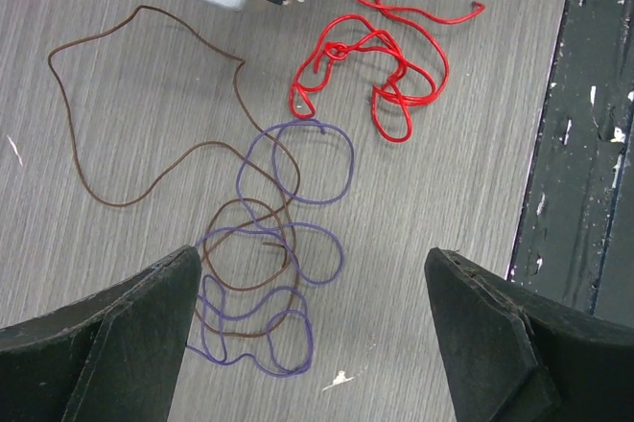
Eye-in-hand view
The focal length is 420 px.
In image terms, is the black strip at 612,165 left of the end effector?
a: No
b: Yes
a
How much farther forward along the gripper's axis is the black strip at 612,165 than the fingertips?
a: 25.5 cm
b: 12.9 cm
b
